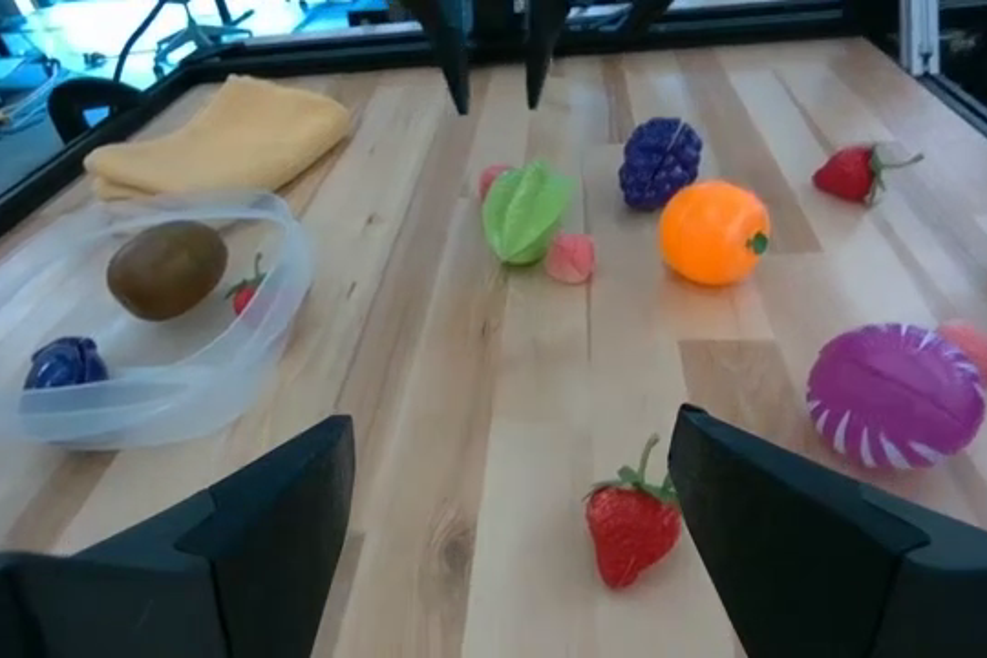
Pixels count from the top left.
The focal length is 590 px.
> What's the lateral misalignment of the brown kiwi relative to the jaws (mm)? Digits only. Count right as positive.
-165
> Would the brown kiwi remain out ahead of the end effector after it moves 400 mm forward? Write 1 for yes and 0 for no.
0
